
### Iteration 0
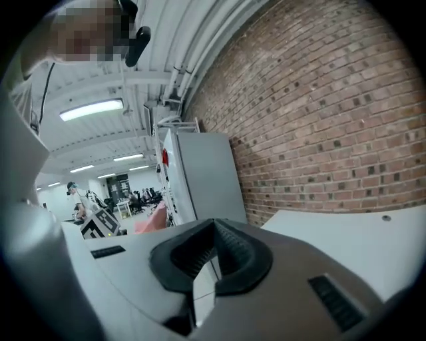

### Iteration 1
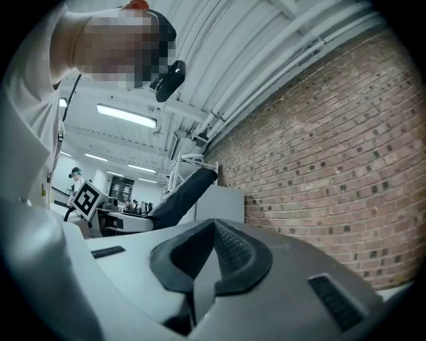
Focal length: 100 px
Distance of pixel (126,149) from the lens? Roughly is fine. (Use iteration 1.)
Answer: around 120 inches
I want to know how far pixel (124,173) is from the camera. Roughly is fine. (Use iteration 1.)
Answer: around 155 inches
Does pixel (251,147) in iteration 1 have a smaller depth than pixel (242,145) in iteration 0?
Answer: no
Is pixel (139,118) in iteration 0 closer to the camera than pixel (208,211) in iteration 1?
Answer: no
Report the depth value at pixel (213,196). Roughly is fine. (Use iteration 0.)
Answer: around 30 inches
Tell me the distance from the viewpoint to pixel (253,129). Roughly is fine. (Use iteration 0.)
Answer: around 30 inches
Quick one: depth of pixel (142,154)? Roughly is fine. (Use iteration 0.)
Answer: around 143 inches
